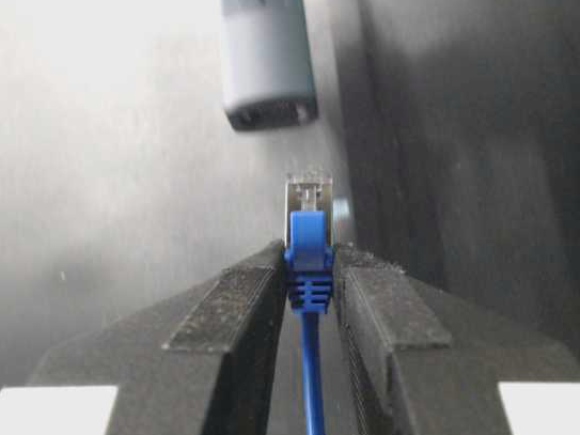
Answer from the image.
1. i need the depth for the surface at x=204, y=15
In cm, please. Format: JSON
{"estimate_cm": 26.0}
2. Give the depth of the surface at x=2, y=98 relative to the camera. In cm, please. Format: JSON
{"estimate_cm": 27.2}
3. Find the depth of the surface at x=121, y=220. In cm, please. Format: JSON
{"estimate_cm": 24.9}
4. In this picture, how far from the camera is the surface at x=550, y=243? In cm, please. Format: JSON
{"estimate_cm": 21.4}
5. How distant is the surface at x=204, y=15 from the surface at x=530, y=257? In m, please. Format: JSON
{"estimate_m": 0.144}
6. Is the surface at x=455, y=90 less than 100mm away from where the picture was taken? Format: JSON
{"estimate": false}
